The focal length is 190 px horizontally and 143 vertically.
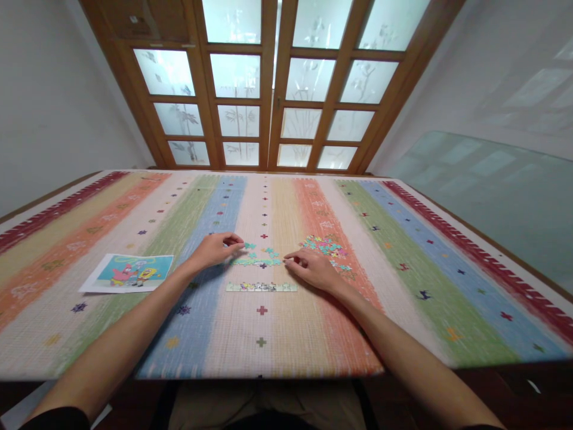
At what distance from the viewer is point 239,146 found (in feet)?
6.795

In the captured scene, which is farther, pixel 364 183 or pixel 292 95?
pixel 292 95

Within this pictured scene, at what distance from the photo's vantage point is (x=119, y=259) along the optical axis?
0.386m

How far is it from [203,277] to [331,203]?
0.534 meters

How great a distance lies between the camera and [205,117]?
5.808 feet

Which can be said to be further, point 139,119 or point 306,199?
point 139,119

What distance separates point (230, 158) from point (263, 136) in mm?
500

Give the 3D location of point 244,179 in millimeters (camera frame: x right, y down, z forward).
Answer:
(-192, -212, 828)

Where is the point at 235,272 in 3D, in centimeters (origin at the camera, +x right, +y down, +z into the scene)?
(-11.9, 17.7, 41.5)

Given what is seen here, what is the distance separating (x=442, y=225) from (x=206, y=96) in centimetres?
215.1

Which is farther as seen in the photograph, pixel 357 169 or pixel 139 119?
pixel 357 169

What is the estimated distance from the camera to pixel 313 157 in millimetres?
2270

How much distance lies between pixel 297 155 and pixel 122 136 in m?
1.895

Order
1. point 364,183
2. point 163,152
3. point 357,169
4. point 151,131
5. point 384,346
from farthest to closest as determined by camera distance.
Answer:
point 357,169 → point 163,152 → point 151,131 → point 364,183 → point 384,346

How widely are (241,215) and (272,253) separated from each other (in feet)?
0.694

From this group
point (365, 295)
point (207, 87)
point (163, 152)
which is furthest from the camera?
point (163, 152)

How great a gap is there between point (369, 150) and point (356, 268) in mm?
2243

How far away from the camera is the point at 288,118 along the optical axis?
1911mm

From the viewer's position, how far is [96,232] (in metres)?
0.463

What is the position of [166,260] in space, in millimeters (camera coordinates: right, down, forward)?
(-291, 146, 415)

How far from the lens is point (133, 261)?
39.5 cm

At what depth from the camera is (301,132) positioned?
2077 mm

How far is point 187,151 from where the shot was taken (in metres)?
2.029
